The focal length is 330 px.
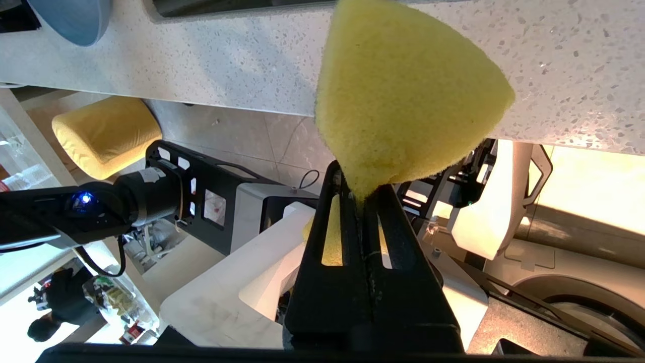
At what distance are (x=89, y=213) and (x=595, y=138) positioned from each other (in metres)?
0.556

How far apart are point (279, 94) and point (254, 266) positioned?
0.178 meters

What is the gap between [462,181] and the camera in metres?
1.063

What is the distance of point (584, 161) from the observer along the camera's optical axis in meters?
0.987

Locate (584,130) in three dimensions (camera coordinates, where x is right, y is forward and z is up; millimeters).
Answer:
(174, 215, 35)

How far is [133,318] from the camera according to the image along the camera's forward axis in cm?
148.1

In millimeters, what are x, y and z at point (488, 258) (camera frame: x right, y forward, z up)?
(539, 1062, -248)

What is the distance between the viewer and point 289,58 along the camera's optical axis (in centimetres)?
30.9

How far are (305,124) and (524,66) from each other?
129.6cm

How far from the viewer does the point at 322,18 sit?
272 mm

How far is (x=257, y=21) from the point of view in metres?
0.305

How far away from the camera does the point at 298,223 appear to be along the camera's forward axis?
41.3cm

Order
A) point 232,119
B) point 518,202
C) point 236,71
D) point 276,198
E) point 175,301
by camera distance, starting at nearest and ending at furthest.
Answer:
point 175,301 < point 236,71 < point 276,198 < point 518,202 < point 232,119

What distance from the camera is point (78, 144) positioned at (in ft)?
5.802

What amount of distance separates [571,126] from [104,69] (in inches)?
22.93

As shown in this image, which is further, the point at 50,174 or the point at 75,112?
the point at 75,112

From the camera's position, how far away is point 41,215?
392 millimetres

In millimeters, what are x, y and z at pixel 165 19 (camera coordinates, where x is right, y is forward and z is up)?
(-183, 372, 189)

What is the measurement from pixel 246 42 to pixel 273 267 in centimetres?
22.9

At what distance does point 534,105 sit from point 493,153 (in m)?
0.772

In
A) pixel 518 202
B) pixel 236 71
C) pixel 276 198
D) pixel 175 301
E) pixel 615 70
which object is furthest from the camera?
pixel 518 202

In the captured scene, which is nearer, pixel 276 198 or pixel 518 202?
pixel 276 198
